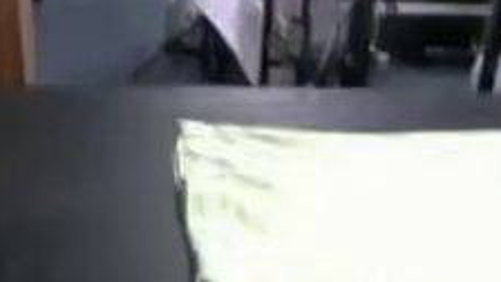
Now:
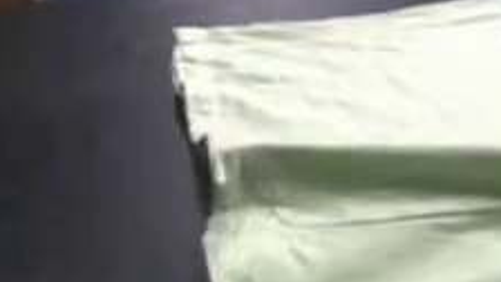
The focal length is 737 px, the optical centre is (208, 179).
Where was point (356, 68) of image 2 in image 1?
[352, 225]
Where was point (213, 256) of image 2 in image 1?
out of view
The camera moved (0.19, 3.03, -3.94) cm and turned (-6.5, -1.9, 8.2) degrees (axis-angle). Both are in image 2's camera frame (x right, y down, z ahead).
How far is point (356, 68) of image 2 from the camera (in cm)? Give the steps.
Same point in image 1: (352, 225)
Lens distortion: small
Corrected for the turn = (352, 225) rotated by (6.5, 1.9, -8.2) degrees = (377, 119)
Parallax in y = 119 - 68 = 51 px
Pixels from centre = 119 - 179 = -60 px
Depth = (focal length * move down - pixels from centre * move ahead) / parallax = (737 * 3.03 - (-60) * (-3.94)) / 51 = (2233.11 - 236.4) / 51 = 1996.71 / 51 = 39.2 cm
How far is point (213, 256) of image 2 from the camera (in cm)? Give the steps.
Same point in image 1: out of view, so can't triangulate
Estimated depth ~ 27.3 cm
